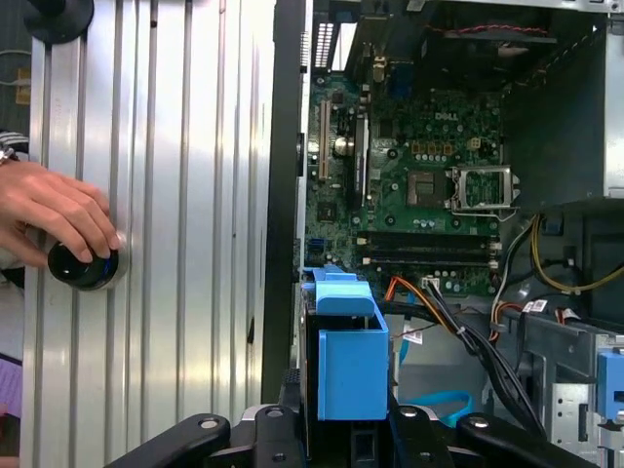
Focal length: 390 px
Depth to pixel (x=470, y=47), please. Round it. -> Depth: 0.31 m.
Distance, pixel (x=353, y=118) to pixel (x=438, y=80)? Round it. -> Roughly 0.09 m in a straight line.
Check whether the distance from the camera to pixel (x=518, y=331) exceeds 0.2 m. Answer yes or no. -> Yes
